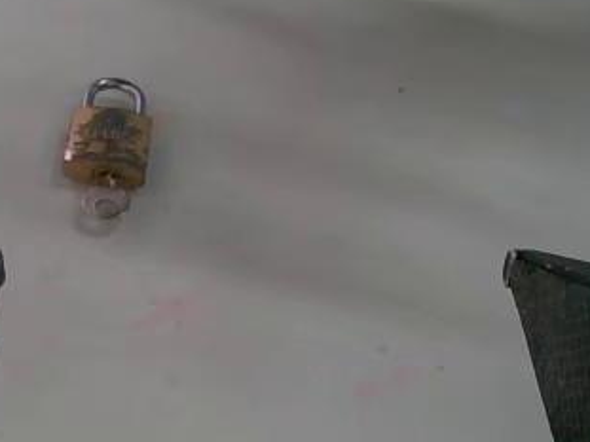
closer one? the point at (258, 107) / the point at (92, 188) point at (92, 188)
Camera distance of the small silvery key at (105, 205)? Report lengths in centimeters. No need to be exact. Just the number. 19
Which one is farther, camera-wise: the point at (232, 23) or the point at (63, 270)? point at (232, 23)
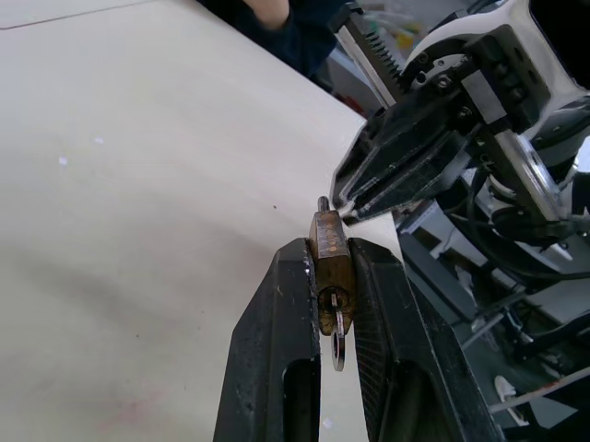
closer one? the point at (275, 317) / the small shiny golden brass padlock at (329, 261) point at (275, 317)
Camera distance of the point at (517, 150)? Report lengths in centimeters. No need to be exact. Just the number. 13
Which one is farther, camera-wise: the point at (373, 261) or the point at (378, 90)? point at (378, 90)
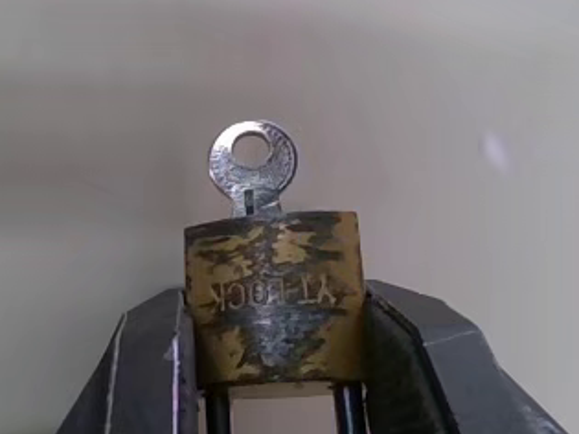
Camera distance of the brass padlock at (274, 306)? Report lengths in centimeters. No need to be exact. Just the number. 9
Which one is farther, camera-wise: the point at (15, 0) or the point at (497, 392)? point at (15, 0)
